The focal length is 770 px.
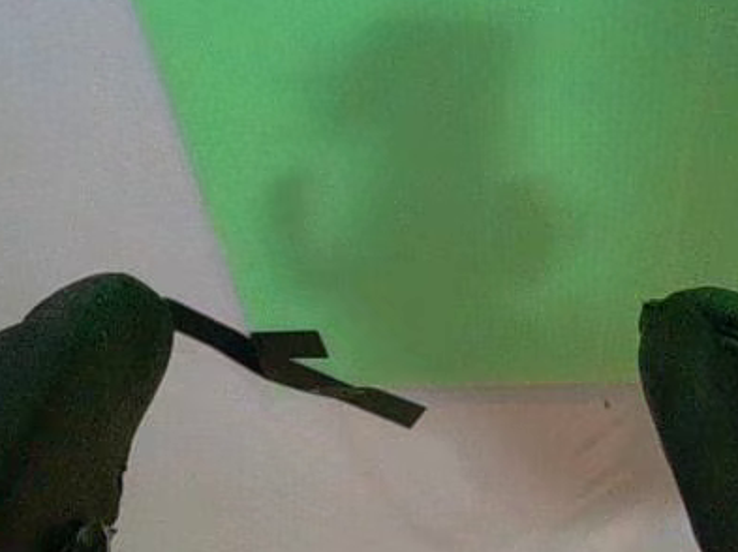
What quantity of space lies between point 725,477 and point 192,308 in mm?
253

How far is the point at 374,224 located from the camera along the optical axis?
0.894ft

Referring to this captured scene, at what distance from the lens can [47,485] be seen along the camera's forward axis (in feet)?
0.223

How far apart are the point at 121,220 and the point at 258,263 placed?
5.4 cm

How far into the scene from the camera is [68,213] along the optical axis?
0.283 metres

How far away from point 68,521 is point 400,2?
18.5 centimetres

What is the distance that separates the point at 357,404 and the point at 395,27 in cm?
17.5

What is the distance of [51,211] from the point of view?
0.283 meters

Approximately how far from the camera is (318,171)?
0.854 feet

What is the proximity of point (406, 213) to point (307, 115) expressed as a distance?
5.0 cm

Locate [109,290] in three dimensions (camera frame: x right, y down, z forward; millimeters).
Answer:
(-31, 2, 90)

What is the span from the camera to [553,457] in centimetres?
35.2

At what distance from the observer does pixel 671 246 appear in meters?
0.267

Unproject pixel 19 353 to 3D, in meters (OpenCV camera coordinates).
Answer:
(-0.035, 0.008, 0.075)

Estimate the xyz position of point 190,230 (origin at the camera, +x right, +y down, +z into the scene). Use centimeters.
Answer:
(-6.6, -1.7, 28.3)

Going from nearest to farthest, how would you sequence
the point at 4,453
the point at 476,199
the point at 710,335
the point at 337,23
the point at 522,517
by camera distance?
the point at 4,453 → the point at 710,335 → the point at 337,23 → the point at 476,199 → the point at 522,517

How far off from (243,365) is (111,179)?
0.100m

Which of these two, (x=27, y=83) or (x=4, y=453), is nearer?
(x=4, y=453)

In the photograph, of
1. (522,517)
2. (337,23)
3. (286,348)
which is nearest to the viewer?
(337,23)

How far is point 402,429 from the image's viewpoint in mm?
349

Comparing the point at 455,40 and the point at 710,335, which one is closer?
the point at 710,335

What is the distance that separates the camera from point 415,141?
0.819 feet

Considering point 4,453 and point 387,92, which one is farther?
point 387,92
